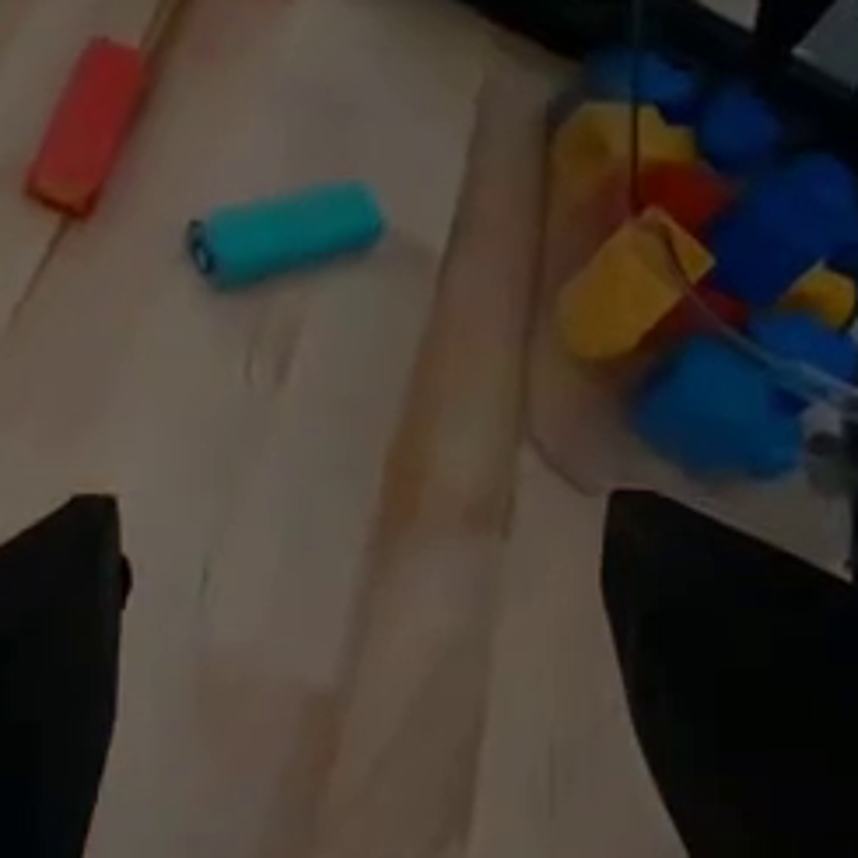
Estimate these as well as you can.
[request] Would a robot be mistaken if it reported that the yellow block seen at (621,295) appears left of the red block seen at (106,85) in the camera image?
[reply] yes
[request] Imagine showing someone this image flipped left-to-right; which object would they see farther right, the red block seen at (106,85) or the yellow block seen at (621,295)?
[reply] the red block
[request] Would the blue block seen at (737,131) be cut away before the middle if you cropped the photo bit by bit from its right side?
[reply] yes
